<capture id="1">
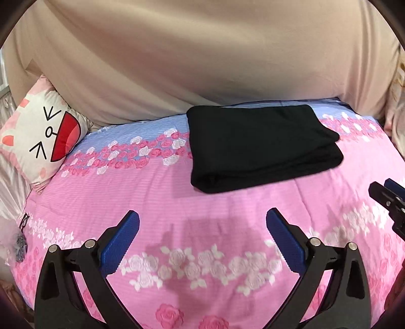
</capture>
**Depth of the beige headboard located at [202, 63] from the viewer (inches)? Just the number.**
10.9

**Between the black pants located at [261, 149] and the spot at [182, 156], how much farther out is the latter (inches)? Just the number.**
3.5

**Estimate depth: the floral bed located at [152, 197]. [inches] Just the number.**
10.1

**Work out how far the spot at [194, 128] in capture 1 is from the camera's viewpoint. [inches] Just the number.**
11.6

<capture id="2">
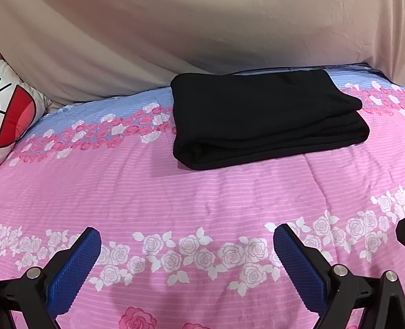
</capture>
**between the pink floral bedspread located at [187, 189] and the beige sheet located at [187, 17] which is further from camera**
beige sheet

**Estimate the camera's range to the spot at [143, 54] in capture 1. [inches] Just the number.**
10.2

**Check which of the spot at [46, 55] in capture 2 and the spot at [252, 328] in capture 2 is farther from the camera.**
spot at [46, 55] in capture 2

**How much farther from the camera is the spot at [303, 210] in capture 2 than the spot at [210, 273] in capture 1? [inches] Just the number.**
2.1

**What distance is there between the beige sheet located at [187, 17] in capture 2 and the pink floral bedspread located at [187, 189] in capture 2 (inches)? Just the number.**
11.3

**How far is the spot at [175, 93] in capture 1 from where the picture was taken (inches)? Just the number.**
15.0

